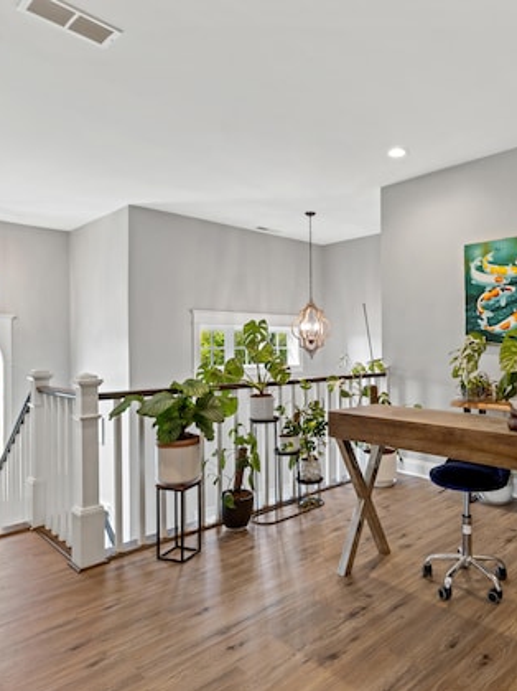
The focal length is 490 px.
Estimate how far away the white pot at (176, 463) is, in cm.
280.1
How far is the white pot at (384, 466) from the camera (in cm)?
421.1
